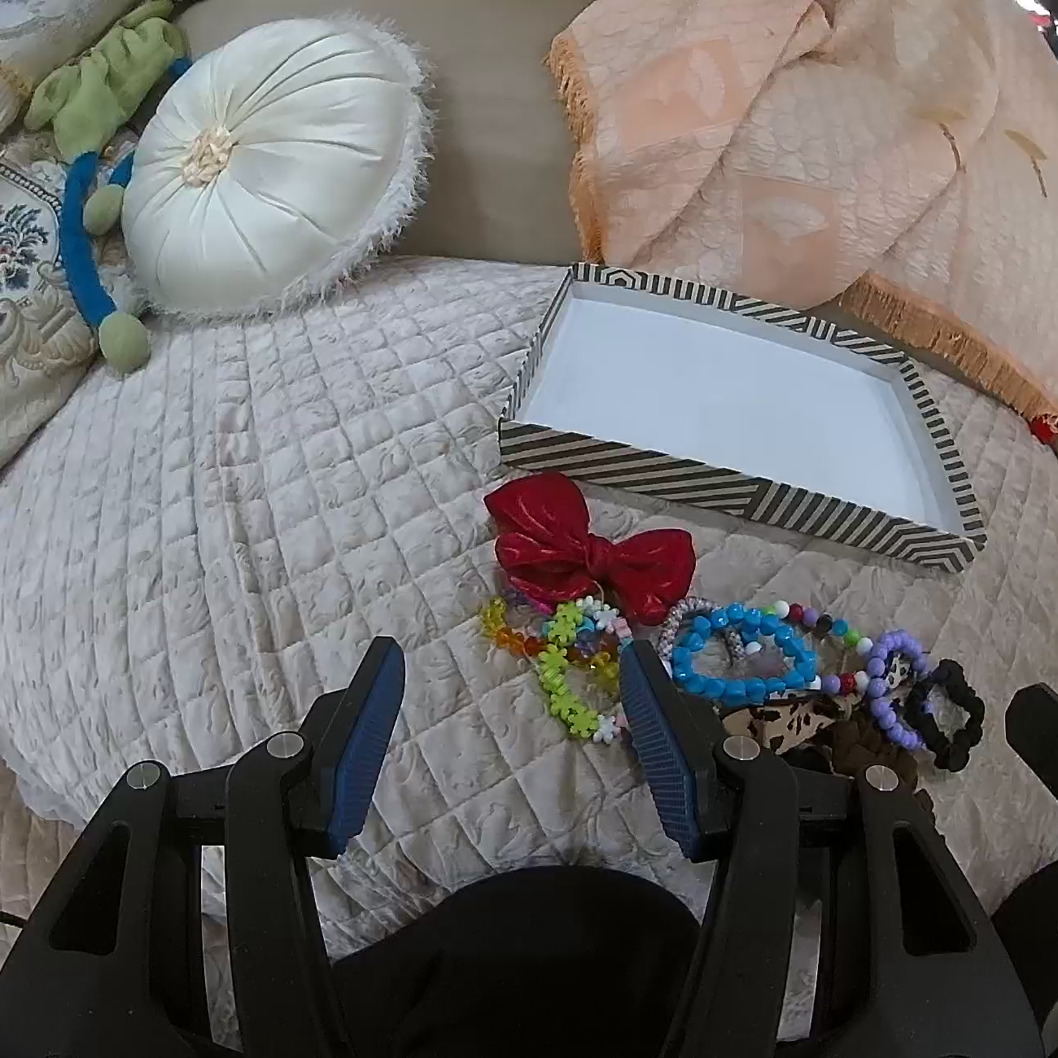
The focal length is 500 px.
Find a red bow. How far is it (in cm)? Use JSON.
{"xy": [549, 556], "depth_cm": 22.8}
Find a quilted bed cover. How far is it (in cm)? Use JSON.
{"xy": [192, 556], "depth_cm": 25.6}
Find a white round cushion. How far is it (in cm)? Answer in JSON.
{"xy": [278, 163], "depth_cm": 33.2}
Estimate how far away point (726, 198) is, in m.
0.377
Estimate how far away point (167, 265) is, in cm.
37.8
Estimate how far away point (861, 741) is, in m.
0.160
